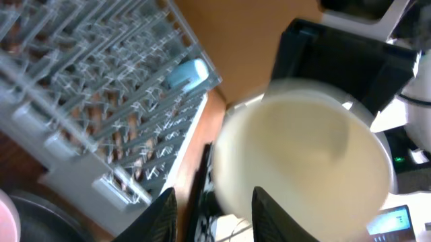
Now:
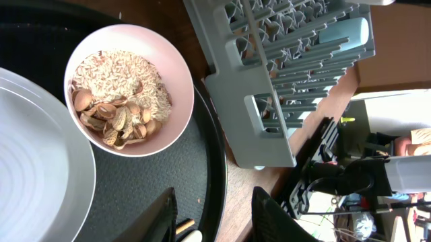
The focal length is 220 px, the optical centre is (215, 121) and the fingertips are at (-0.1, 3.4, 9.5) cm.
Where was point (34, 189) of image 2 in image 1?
out of view
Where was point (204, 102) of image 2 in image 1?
[45, 208]
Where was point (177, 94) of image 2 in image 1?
out of view
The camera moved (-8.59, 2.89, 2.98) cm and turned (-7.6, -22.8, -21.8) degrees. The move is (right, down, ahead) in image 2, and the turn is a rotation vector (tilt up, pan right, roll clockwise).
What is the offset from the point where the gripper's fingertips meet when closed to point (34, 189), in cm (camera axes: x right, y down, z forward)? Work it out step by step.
In image 1: out of view, so can't triangulate
Depth by eye ≈ 18.6 cm
Right of the camera ≈ -15.6 cm
Down from the camera ≈ 5.9 cm
From the fingertips = (right, down, depth) - fingertips = (-15.6, 5.9, 18.6) - (-0.1, 3.4, 9.5) = (-15.5, 2.5, 9.1) cm
Between the fingers? no
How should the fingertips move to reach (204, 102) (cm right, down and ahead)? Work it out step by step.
In image 1: (45, 208)
Lens distortion: small
Without the rotation = (45, 208) rotated by (7.6, 22.8, 21.8) degrees = (147, 123)
Disparity in x = 147 - 204 = -57 px
Pixels from centre = 147 - 215 = -68 px
Depth = (focal length * move right - pixels from centre * move ahead) / disparity = (220 * (-8.59) - (-68) * 2.98) / (-57) = (-1889.8 - (-202.64)) / (-57) = -1687.16 / (-57) = 29.6 cm
Right of the camera = (x - centre x) * depth / focal length = (204 - 215) * 29.6 / 220 = -1.5 cm
Down from the camera = (y - centre y) * depth / focal length = (102 - 121) * 29.6 / 220 = -2.6 cm
From the fingertips = (right, down, depth) - fingertips = (-1.5, -2.6, 29.6) - (-0.1, 3.4, 9.5) = (-1.4, -6.0, 20.1) cm
Between the fingers? no
